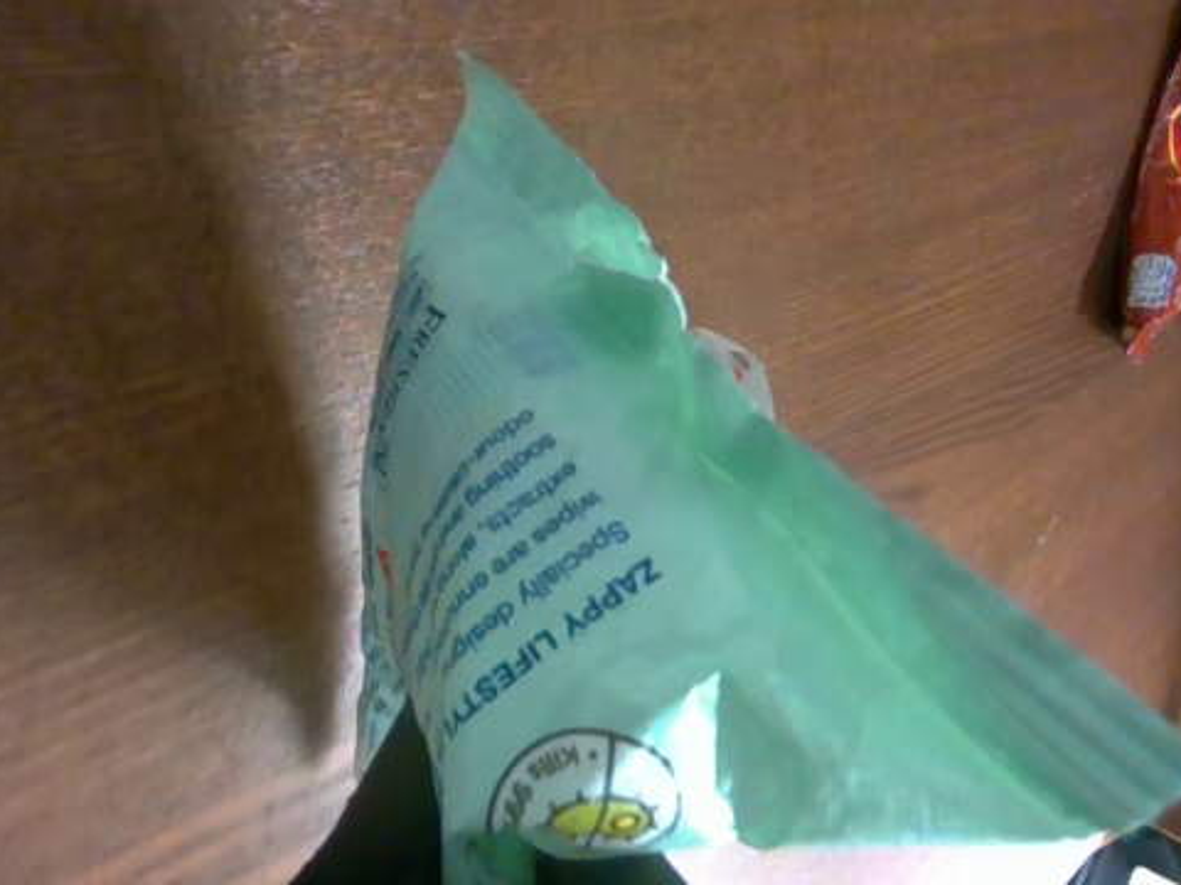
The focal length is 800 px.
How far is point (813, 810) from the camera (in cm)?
6.3
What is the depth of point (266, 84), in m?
0.120
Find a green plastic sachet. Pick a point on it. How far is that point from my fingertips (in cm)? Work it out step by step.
Where the fingertips would meet: at (488, 732), depth ~ 9.5 cm
Green plastic sachet: at (702, 664), depth ~ 6.3 cm
Ahead = object depth - fingertip depth = 6.3 - 9.5 = -3.2 cm
Right of the fingertips ~ 1.7 cm
Down from the fingertips ~ -1.7 cm
Total distance = sqrt(ahead**2 + right**2 + down**2) = sqrt((-3.2)**2 + 1.7**2 + (-1.7)**2) = 4.0 cm
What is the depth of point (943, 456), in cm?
26.9
